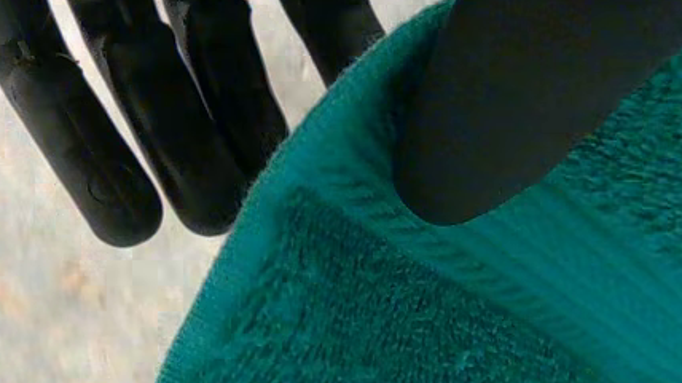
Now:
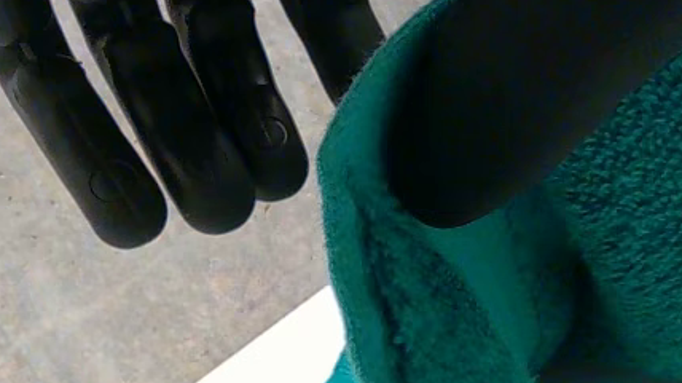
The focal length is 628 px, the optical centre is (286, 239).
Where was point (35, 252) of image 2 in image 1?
out of view
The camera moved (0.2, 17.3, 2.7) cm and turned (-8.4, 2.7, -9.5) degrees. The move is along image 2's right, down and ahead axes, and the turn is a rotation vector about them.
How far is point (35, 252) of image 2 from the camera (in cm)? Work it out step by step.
In image 1: out of view, so can't triangulate
Depth ≈ 56.5 cm
